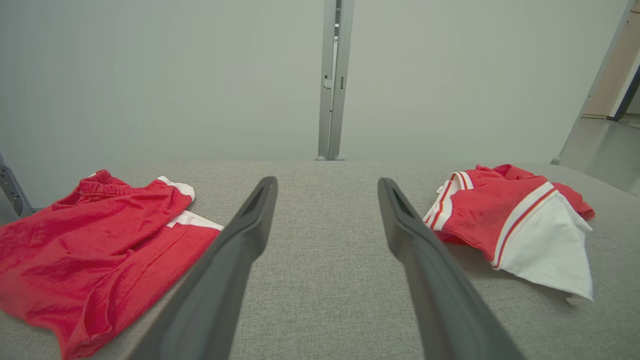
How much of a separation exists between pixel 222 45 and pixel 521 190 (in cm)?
72.6

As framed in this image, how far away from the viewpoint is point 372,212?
34.1 centimetres

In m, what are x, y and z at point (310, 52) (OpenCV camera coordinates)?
(-0.026, -0.341, 0.694)

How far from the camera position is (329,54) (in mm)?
703

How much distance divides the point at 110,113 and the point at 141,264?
2.271 ft

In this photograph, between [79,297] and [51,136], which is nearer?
[79,297]

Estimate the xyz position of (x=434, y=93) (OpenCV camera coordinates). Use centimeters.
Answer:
(37.5, -25.8, 79.6)

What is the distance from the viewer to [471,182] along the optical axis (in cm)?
32.5

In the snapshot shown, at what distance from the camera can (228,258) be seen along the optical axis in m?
0.07

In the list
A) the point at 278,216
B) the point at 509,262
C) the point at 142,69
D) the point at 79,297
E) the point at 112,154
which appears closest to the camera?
the point at 79,297

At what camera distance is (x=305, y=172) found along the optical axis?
0.45m

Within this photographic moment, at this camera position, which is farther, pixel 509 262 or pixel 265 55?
pixel 265 55

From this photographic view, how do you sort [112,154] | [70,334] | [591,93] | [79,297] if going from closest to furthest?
1. [70,334]
2. [79,297]
3. [112,154]
4. [591,93]

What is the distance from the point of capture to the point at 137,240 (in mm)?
262

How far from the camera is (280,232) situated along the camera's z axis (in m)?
0.30

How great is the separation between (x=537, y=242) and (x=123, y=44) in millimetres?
931

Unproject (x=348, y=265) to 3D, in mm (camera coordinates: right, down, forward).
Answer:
(31, 100, 262)

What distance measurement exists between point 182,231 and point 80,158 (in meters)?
0.77

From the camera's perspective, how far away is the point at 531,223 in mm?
257

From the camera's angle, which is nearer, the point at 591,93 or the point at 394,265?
the point at 394,265

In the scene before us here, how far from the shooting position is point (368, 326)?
0.688 ft

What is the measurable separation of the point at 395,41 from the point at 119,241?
779mm

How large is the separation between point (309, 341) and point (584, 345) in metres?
0.25
